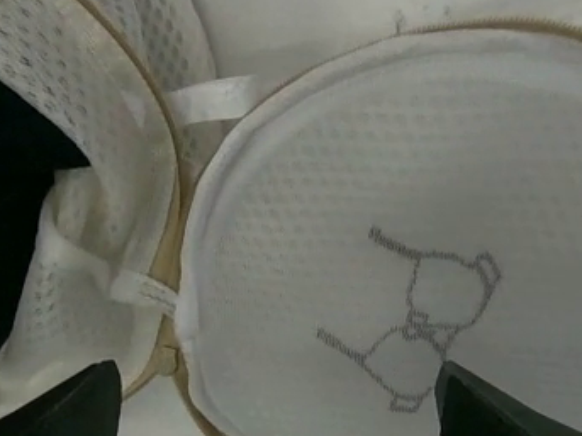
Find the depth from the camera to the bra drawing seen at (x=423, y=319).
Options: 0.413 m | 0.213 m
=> 0.213 m
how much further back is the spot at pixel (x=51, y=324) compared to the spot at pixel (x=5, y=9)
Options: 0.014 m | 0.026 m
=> 0.026 m
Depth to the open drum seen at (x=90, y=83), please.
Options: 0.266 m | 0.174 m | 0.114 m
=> 0.174 m
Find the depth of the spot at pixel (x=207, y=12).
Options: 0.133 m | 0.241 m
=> 0.241 m
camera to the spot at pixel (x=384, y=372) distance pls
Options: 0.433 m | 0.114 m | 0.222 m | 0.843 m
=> 0.222 m
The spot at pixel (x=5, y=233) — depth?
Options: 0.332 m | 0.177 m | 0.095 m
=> 0.177 m
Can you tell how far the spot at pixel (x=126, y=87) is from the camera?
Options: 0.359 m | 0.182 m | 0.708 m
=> 0.182 m
